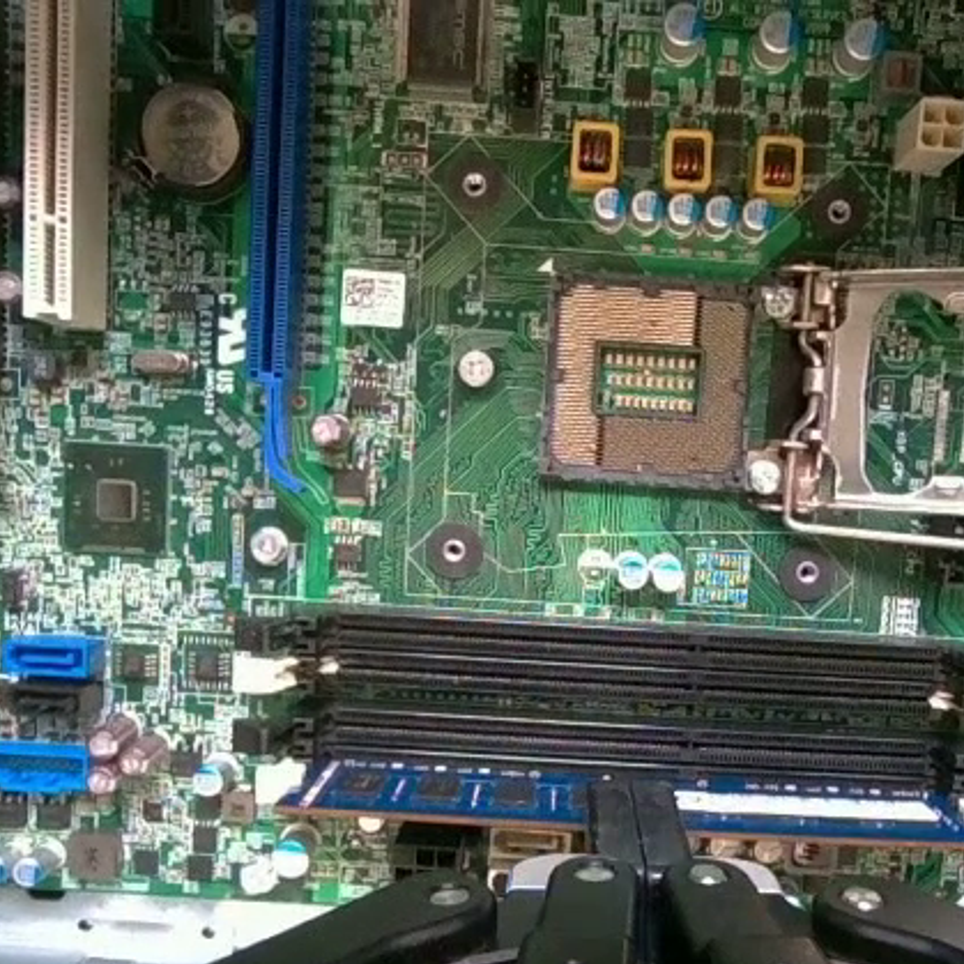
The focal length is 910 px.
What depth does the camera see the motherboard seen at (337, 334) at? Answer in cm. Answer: 19 centimeters
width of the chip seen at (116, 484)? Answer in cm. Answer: 2 centimeters
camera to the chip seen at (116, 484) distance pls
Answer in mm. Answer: 190 millimeters
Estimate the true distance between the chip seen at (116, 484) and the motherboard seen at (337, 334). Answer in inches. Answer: 2 inches
